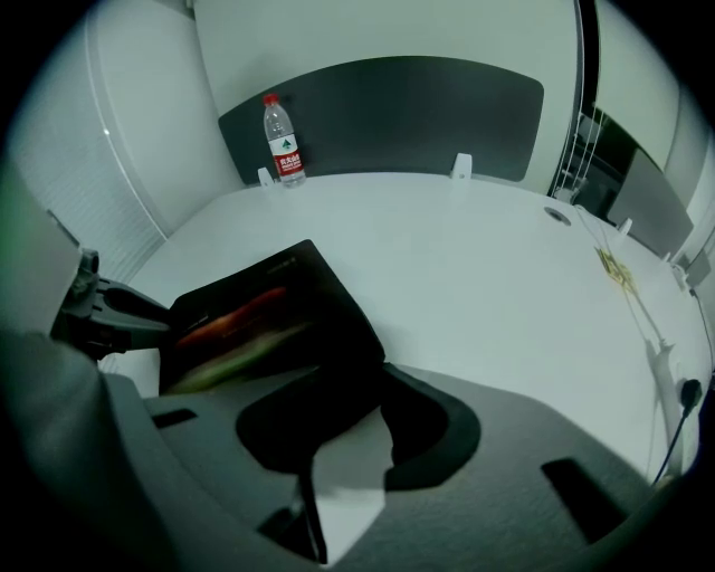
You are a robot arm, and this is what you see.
Is point column 304, row 248 more distant from the camera than 0.5 m? -> No
Compute the depth of point column 284, row 177 in camera coordinates. -> 0.348 m
Which of these two is further from the camera: point column 493, row 269, point column 355, row 203? -> Point column 355, row 203
Is point column 423, row 241 nearer to the point the photo was taken from than point column 428, row 151? -> Yes
quick q: point column 359, row 148 under 0.16 m from the cam? -> No
Give an estimate of the distance between point column 284, row 177 and point column 359, row 148. -> 0.190 m
